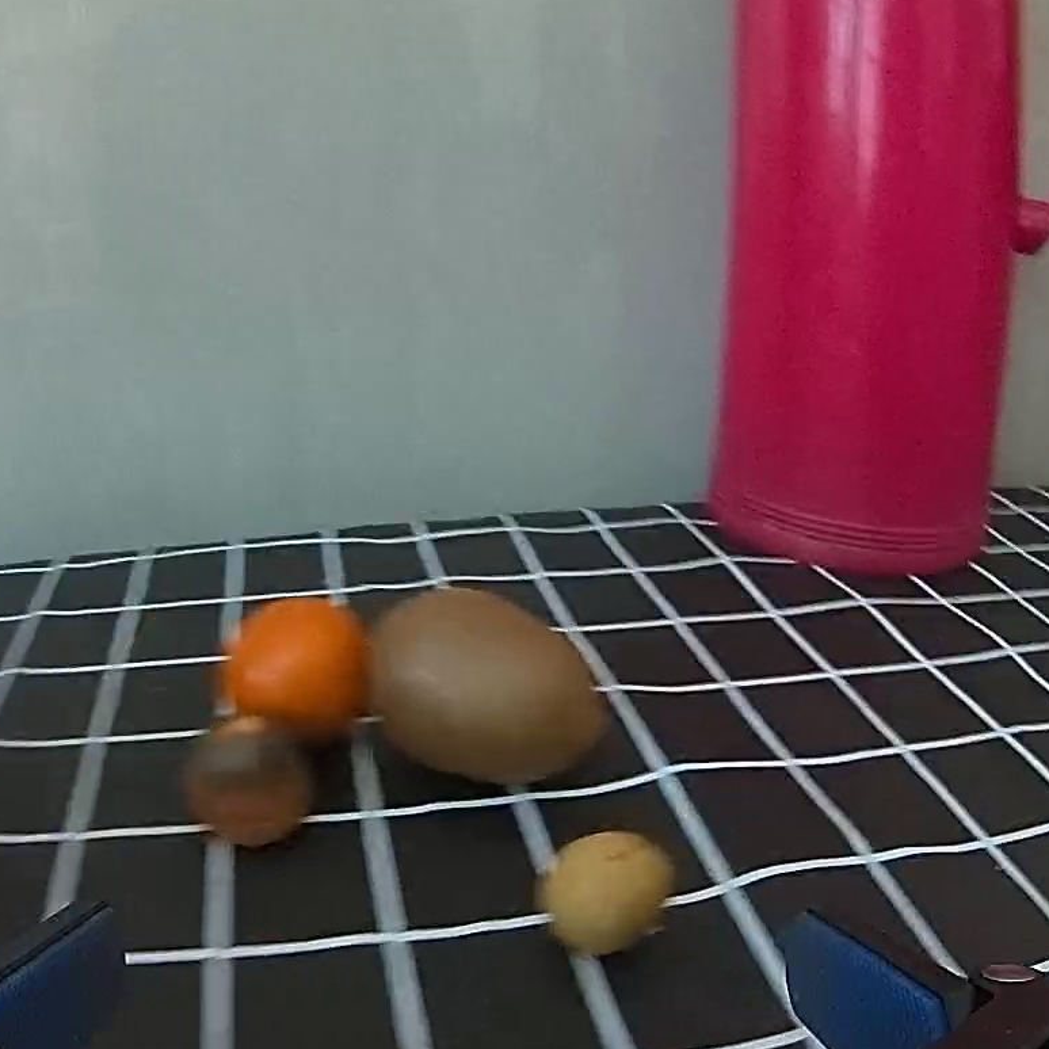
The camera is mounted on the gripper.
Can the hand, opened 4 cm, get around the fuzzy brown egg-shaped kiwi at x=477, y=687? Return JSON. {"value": false}
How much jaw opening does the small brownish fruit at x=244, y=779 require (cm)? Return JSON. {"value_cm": 3.2}
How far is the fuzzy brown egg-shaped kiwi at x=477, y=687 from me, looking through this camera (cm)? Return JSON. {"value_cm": 24.8}
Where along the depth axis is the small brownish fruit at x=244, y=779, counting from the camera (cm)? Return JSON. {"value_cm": 24.0}
